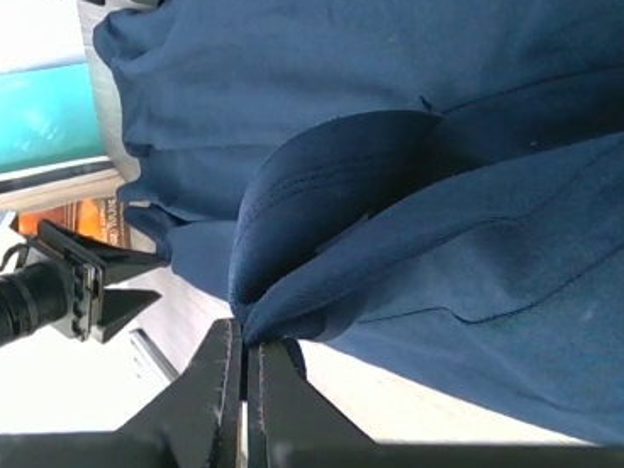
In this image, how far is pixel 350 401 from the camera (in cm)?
42.8

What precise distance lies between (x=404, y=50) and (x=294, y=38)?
0.088 metres

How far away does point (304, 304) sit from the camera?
0.477ft

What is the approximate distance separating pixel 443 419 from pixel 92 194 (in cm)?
53.3

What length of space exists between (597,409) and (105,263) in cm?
43.3

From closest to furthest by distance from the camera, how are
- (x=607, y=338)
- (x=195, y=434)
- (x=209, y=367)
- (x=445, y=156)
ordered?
1. (x=195, y=434)
2. (x=209, y=367)
3. (x=607, y=338)
4. (x=445, y=156)

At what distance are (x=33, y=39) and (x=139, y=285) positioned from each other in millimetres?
309

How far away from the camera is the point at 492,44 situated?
0.834ft

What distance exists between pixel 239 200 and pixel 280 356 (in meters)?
0.353

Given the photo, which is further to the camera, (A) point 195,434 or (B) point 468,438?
(B) point 468,438

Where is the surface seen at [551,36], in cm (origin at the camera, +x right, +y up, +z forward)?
(8.1, 6.7, 23.3)

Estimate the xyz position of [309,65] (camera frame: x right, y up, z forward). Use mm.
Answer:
(-2, 89, 355)

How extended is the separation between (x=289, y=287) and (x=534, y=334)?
0.130 metres

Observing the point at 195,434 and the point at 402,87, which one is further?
the point at 402,87

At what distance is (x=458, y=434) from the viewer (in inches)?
13.53

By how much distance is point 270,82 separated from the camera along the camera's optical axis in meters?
0.386

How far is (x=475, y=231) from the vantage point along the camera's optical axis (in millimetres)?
236

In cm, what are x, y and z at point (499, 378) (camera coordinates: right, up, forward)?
(7.6, -5.9, 27.6)

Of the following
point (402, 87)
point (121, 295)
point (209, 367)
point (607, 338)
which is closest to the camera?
point (209, 367)

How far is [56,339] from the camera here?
0.881 m

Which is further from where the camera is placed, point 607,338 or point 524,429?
point 524,429

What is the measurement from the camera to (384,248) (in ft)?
0.602

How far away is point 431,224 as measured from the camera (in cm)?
20.5
